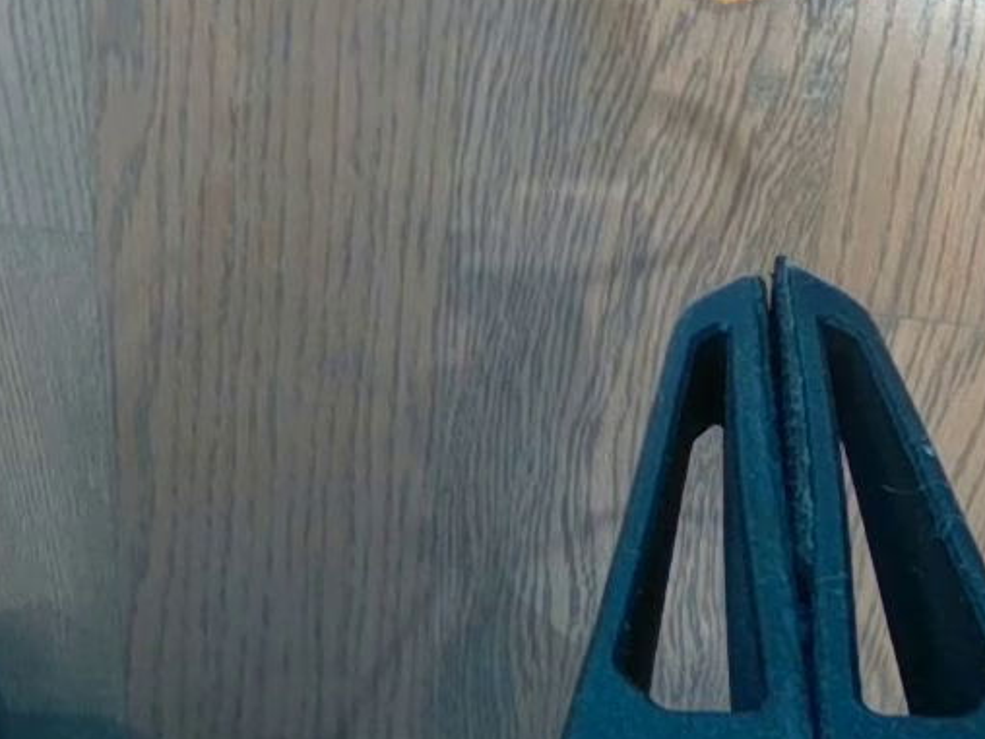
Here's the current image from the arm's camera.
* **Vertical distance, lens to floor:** 42 centimeters
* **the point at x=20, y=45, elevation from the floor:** 0 centimeters
